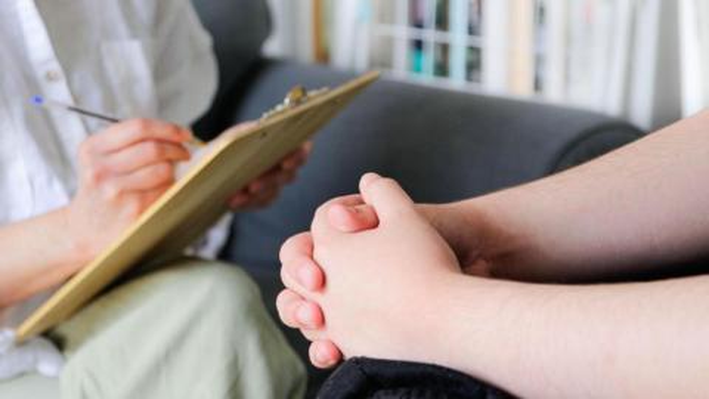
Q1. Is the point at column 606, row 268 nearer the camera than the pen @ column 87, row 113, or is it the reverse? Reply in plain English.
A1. Should be the point at column 606, row 268.

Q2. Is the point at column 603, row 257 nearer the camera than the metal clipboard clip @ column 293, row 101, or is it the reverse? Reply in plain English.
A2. Should be the point at column 603, row 257.

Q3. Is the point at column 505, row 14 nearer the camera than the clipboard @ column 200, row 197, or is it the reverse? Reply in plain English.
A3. Should be the clipboard @ column 200, row 197.

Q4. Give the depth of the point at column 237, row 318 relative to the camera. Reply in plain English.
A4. 1121 millimetres.

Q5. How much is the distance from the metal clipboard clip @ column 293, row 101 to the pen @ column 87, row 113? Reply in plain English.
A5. I get 151 millimetres.

